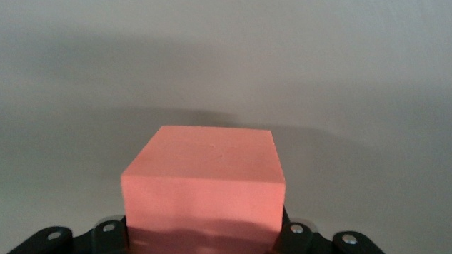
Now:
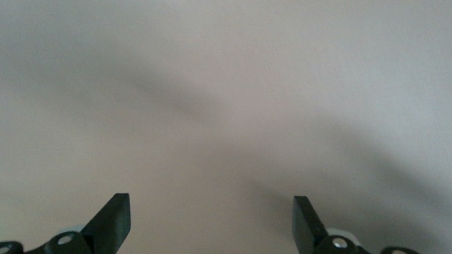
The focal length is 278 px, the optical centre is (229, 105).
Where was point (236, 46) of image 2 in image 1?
out of view
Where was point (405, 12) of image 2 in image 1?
out of view
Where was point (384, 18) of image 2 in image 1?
out of view
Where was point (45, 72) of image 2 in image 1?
out of view
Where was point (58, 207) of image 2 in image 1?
out of view
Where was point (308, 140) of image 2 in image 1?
out of view
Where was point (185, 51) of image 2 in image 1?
out of view
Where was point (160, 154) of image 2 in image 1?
out of view
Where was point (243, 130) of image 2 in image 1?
out of view
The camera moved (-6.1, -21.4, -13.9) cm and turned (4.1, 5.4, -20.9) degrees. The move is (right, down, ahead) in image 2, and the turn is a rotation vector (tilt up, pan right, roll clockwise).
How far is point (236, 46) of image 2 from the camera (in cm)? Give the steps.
In image 1: out of view, so can't triangulate
Estimated depth ≈ 28.5 cm
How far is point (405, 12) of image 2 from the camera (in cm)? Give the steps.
In image 1: out of view, so can't triangulate
Estimated depth ≈ 26.6 cm
